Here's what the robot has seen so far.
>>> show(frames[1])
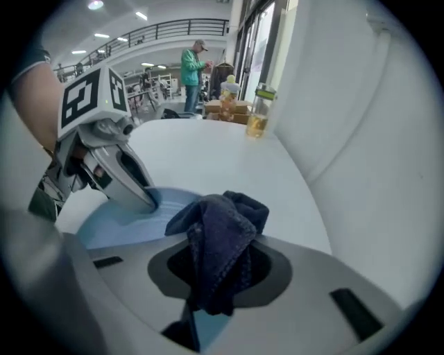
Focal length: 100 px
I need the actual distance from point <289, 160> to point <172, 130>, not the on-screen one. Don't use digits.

Forty-one centimetres

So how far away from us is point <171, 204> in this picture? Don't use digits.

Thirteen centimetres

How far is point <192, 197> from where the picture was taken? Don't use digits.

Fourteen centimetres

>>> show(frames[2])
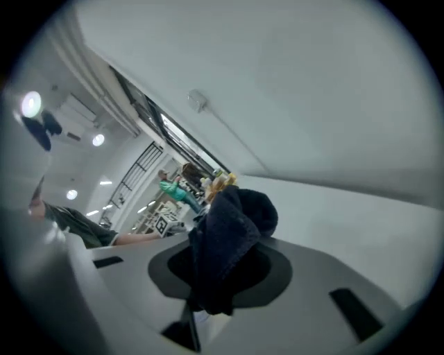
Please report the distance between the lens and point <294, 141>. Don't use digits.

Twenty-eight centimetres

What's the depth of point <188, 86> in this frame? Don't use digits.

Thirty-seven centimetres

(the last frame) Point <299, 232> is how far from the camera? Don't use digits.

Twenty centimetres

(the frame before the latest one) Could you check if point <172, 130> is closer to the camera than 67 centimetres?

Yes

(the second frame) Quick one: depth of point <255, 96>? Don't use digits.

Twenty-five centimetres

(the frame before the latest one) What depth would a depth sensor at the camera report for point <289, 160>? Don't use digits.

Twenty-nine centimetres

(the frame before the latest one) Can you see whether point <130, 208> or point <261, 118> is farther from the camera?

Point <261, 118>

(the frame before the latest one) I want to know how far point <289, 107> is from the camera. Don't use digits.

Thirty-three centimetres

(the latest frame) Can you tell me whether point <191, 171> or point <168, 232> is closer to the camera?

Point <168, 232>

